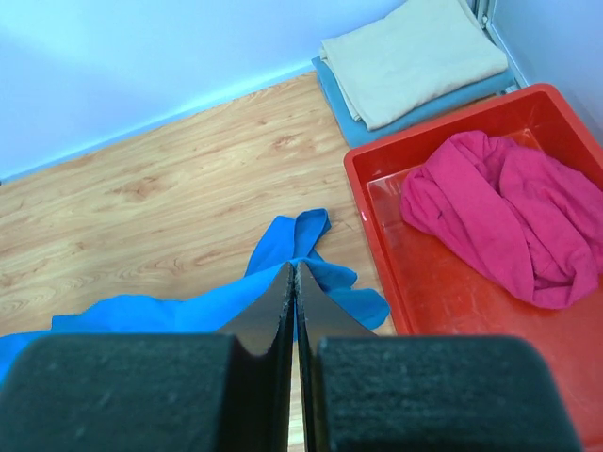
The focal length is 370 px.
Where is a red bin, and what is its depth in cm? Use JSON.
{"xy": [443, 282], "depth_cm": 48.9}
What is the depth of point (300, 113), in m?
0.69
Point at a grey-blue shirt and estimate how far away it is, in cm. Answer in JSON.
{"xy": [352, 122], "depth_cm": 60.7}
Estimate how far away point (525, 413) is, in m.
0.03
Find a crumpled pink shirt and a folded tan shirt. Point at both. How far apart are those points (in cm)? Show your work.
Crumpled pink shirt: pixel (498, 206), depth ≈ 44.4 cm
Folded tan shirt: pixel (415, 56), depth ≈ 58.8 cm
Gap in the image plane ≈ 25.8 cm
Depth gap = 58.8 - 44.4 = 14.4 cm
Total distance = sqrt(gap in the image plane^2 + depth gap^2) = sqrt(25.8^2 + 14.4^2) = 29.5 cm
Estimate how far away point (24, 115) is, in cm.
75.6
